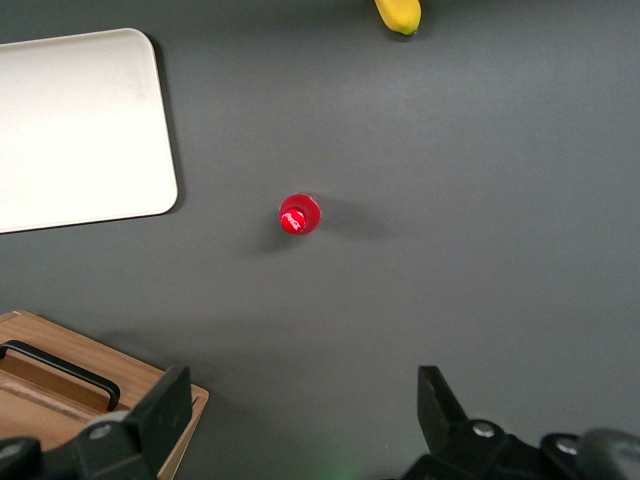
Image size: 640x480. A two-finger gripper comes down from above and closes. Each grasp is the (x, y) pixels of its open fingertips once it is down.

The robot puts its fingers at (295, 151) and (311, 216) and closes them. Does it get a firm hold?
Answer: No

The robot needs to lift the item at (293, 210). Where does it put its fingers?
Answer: [[293, 189], [306, 247]]

